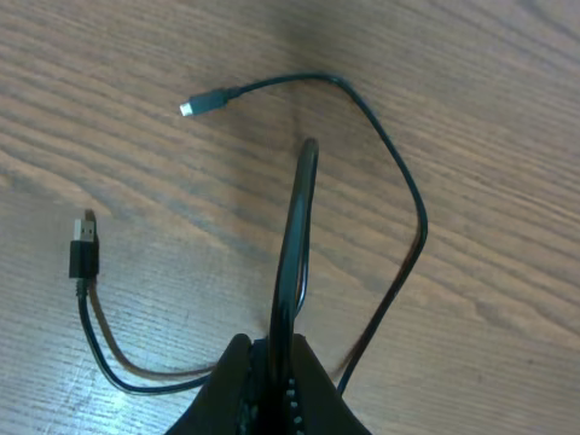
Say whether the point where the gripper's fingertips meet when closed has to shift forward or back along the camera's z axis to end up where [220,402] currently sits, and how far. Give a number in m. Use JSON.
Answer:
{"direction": "back", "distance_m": 0.033}

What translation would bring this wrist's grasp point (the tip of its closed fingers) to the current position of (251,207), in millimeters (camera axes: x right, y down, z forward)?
(-18, -40, 148)

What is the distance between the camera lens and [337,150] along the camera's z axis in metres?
0.256

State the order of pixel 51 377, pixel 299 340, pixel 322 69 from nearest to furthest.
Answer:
pixel 299 340
pixel 51 377
pixel 322 69

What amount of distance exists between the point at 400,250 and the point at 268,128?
116mm

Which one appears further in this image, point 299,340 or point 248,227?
point 248,227

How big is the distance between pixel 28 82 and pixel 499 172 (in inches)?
12.13

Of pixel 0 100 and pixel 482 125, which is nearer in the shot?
pixel 0 100

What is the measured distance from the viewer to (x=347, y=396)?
24.7 centimetres

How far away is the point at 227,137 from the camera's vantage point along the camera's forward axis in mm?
243

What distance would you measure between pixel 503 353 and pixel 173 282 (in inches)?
8.71

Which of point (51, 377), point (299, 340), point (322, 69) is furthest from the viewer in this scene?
point (322, 69)

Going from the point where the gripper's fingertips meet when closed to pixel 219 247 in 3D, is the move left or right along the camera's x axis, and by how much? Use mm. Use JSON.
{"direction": "left", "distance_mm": 37}

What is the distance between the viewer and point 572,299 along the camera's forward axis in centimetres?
28.0

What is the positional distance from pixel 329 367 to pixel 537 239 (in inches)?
6.64

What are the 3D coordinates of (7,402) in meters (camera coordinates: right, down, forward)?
(-0.159, 0.105, 0.211)

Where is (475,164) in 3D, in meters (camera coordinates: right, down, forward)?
(0.126, -0.036, 0.274)

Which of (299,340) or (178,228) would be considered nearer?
(299,340)

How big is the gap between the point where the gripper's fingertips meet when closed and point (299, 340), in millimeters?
12

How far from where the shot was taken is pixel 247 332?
23.8cm

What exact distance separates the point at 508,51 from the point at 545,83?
36mm

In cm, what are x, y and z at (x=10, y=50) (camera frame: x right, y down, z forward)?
(-16.7, -10.0, 22.3)

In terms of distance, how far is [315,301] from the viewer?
0.809ft

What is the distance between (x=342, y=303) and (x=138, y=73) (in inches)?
7.54

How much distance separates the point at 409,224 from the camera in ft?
0.858

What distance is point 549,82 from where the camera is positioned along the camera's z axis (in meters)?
0.289

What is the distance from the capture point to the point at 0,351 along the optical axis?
0.212 m
